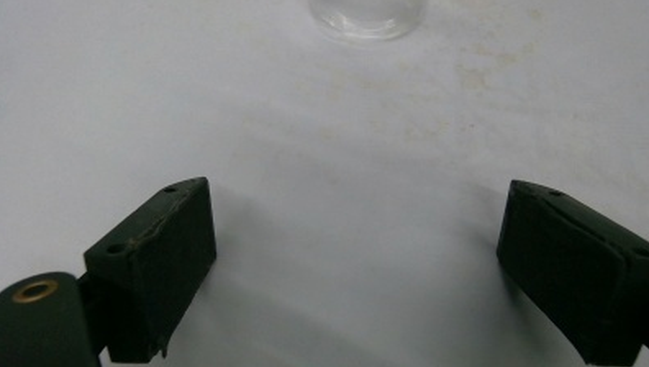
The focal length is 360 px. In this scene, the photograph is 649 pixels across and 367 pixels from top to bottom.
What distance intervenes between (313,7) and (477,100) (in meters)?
0.08

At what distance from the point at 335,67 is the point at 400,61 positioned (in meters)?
0.03

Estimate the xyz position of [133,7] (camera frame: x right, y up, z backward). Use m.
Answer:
(-0.081, 0.074, -0.151)

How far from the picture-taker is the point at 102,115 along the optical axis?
0.411 feet

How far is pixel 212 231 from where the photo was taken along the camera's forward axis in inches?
3.45

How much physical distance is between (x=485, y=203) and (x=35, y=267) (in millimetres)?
136

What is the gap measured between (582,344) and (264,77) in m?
0.12

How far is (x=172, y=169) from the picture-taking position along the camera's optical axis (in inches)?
4.58

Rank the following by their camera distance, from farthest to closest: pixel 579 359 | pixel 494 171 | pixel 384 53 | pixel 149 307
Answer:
1. pixel 384 53
2. pixel 494 171
3. pixel 579 359
4. pixel 149 307

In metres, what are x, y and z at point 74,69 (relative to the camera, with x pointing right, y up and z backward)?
(-0.094, 0.043, -0.134)

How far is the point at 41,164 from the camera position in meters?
0.12

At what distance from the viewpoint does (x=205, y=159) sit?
0.12m

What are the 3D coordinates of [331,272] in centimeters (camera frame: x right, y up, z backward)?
(0.2, -2.6, -10.2)

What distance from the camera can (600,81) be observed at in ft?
0.46

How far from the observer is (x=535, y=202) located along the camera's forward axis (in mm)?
78

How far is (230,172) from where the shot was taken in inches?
4.57

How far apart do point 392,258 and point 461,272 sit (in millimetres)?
20

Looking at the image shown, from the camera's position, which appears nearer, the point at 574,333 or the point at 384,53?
the point at 574,333

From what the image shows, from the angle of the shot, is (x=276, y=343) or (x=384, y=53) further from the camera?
(x=384, y=53)

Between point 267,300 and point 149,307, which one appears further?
point 267,300

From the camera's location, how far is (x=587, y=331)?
66 millimetres

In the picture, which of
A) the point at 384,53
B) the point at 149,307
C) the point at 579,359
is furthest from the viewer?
the point at 384,53

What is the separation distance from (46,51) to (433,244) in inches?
6.30
